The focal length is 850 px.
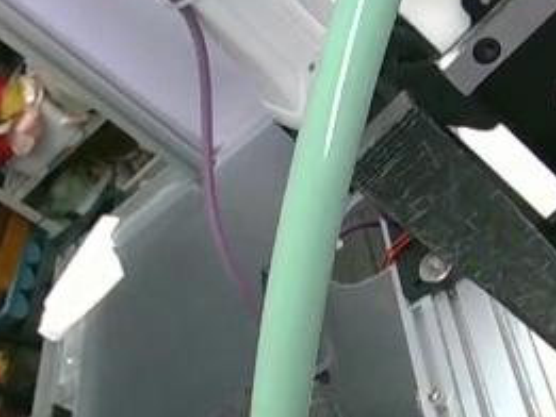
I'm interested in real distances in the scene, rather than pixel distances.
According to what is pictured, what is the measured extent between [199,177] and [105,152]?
173.6 centimetres

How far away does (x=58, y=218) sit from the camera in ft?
8.999

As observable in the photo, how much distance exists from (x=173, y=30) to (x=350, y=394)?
43.9 cm

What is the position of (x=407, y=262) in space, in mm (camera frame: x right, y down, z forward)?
(101, 43, 649)

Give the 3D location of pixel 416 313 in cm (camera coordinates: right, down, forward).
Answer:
(10.3, 7.8, 61.7)

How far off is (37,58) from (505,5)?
2.400ft

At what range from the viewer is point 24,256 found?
8.609ft

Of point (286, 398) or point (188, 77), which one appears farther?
point (188, 77)

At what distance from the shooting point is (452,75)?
190mm

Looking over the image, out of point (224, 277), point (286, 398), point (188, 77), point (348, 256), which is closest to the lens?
point (286, 398)

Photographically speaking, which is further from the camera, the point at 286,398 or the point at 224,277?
the point at 224,277

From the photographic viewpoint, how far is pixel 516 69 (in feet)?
0.635

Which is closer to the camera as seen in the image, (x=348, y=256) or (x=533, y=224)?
(x=533, y=224)

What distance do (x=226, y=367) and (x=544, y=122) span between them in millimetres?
581

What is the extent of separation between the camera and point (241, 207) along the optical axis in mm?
878

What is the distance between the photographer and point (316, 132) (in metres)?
0.098

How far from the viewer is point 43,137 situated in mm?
2361

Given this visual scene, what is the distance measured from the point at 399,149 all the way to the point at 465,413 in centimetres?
39.2

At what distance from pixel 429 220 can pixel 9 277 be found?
2.536 meters

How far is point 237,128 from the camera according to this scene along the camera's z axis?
0.965 metres

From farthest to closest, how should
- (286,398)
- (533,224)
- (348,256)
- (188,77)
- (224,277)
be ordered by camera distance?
(188,77) > (224,277) > (348,256) > (533,224) > (286,398)

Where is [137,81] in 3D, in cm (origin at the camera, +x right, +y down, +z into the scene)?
(-14.5, -13.0, 89.7)

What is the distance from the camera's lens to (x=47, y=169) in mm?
2484
